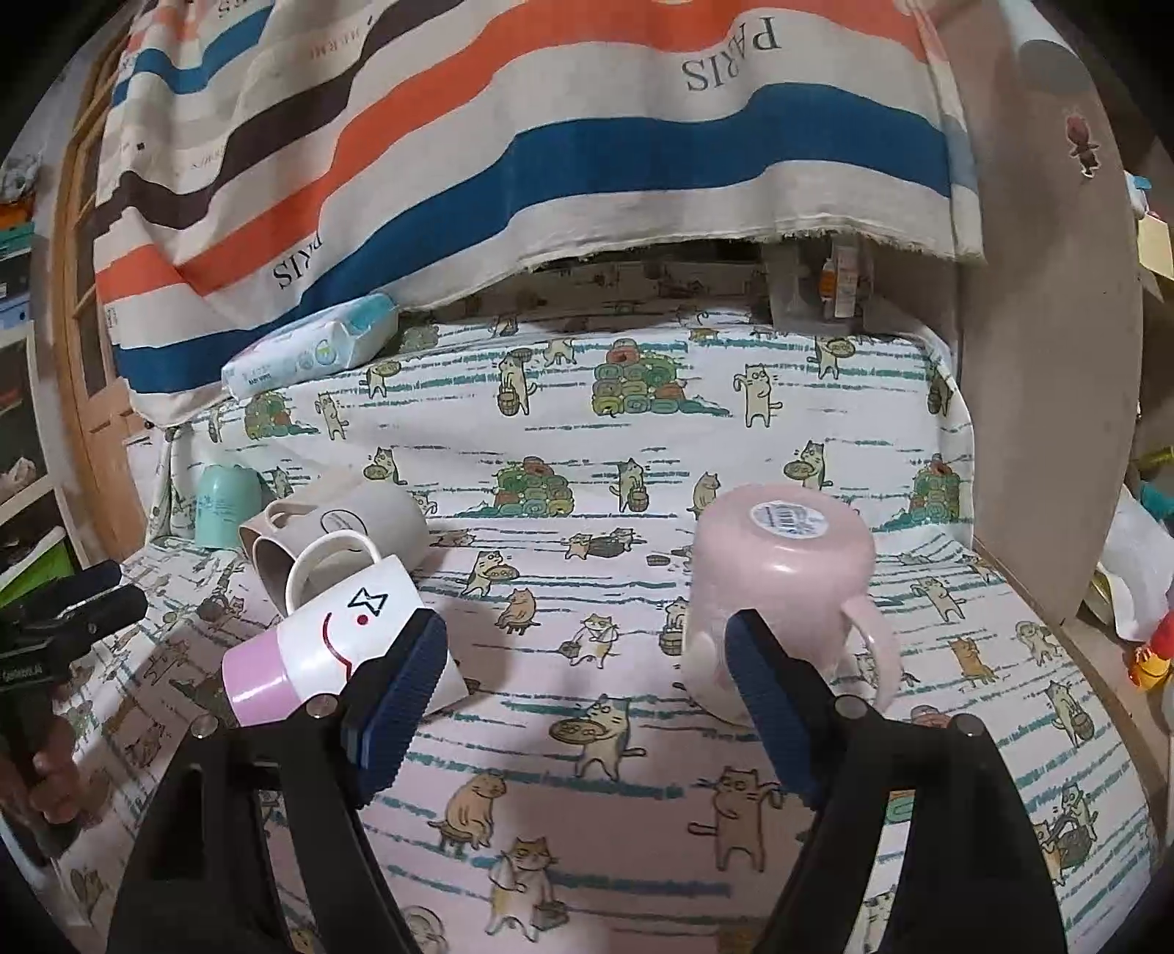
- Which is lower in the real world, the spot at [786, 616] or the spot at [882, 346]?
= spot at [786, 616]
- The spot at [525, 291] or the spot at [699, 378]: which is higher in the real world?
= spot at [525, 291]
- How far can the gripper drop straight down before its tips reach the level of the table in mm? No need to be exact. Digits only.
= 93
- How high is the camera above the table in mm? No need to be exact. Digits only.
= 179
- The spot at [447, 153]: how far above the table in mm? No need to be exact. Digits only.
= 343
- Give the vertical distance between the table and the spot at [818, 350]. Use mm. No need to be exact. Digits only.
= 142
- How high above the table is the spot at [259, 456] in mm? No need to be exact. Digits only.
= 75
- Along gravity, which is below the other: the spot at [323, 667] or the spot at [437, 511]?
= spot at [437, 511]
